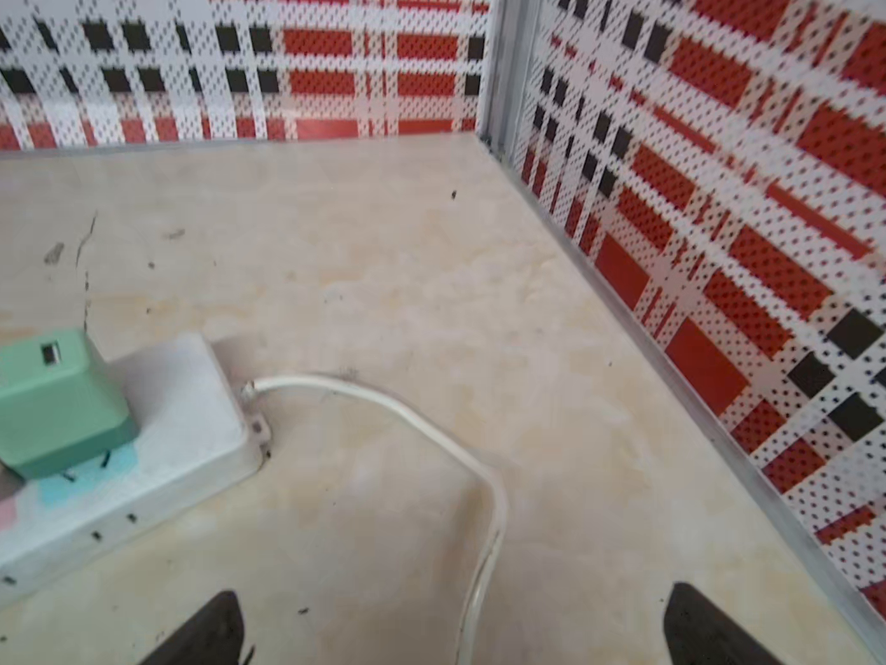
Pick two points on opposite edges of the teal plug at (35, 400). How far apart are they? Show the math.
Physical size ≈ 4.8 cm
Edges: (11, 345), (66, 468)
Size in pixels = sqrt((66 - 11)^2 + (468 - 345)^2) = 135 px
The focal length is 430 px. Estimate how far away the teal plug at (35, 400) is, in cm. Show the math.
Distance from the camera = focal length * physical size / size in pixels = 430 * 4.8 / 135 = 15.3 cm
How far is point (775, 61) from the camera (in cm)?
24.7
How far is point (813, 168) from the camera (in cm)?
23.9
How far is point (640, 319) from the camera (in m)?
0.385
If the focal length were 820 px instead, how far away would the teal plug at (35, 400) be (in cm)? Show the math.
Distance from the camera = focal length * physical size / size in pixels = 820 * 4.8 / 135 = 29.2 cm
